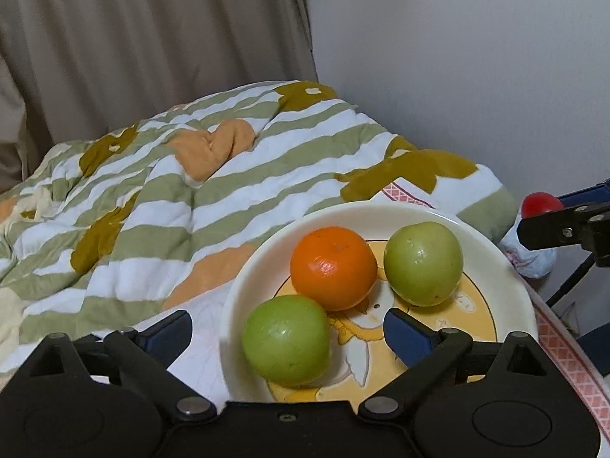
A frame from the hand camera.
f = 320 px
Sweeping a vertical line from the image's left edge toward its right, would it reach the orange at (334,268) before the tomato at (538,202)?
yes
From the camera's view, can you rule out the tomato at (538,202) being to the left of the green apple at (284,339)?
yes
